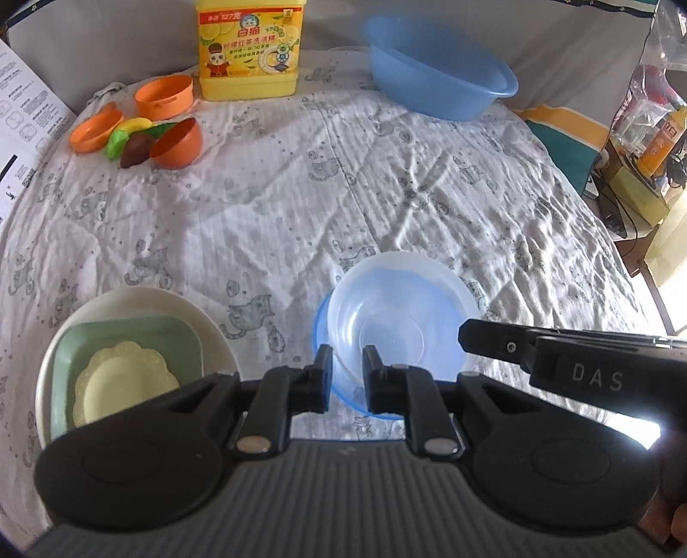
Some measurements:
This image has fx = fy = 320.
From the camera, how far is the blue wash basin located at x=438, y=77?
35.4 cm.
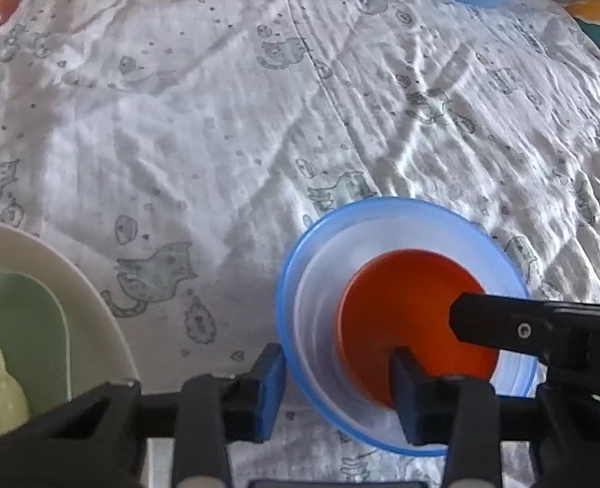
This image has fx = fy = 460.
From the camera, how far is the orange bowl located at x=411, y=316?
15.6 cm.
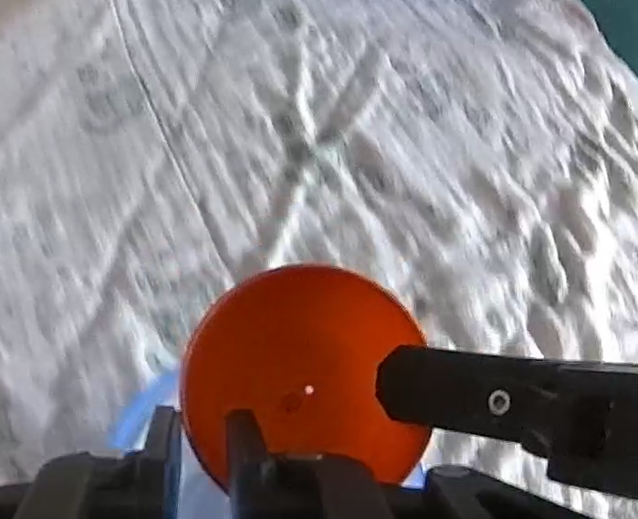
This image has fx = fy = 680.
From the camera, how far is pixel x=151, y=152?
32.0 cm.
